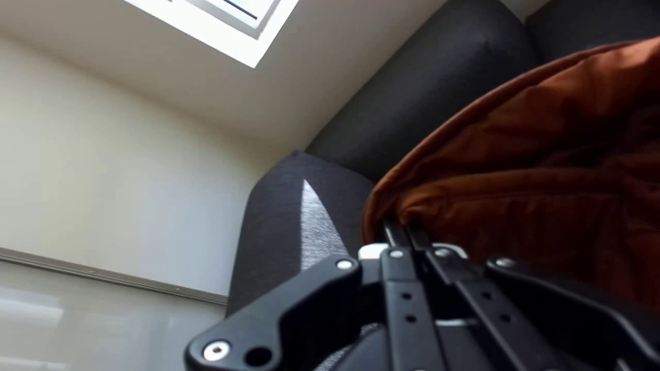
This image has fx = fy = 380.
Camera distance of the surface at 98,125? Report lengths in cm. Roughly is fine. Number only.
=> 101
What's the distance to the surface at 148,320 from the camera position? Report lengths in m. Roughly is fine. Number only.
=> 0.82
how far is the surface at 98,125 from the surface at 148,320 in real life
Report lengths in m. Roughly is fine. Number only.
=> 0.54
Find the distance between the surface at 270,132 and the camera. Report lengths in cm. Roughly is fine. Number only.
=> 127
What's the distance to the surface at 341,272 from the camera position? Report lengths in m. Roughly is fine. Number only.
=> 0.12
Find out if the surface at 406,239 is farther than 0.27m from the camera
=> nope
